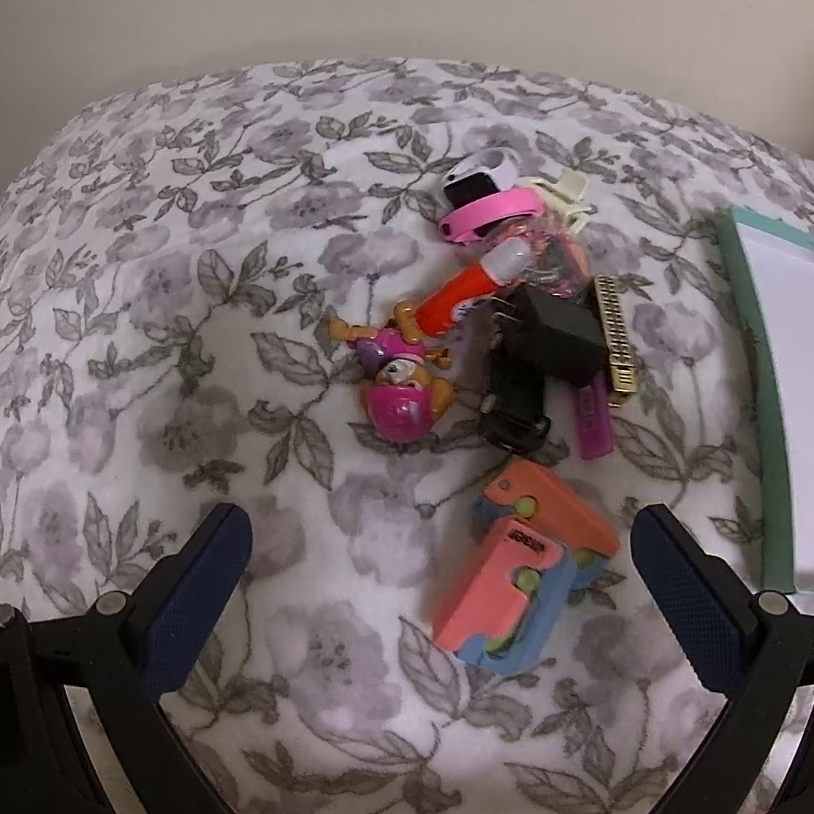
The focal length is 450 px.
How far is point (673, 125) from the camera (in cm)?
38.2
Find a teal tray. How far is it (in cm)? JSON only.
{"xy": [743, 331], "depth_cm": 26.2}
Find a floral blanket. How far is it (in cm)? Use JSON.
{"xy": [147, 331], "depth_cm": 26.3}
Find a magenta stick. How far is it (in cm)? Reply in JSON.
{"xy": [592, 426], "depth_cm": 22.3}
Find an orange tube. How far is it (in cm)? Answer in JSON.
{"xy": [466, 294], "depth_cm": 23.1}
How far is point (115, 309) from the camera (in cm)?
27.1
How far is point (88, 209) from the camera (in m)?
0.331
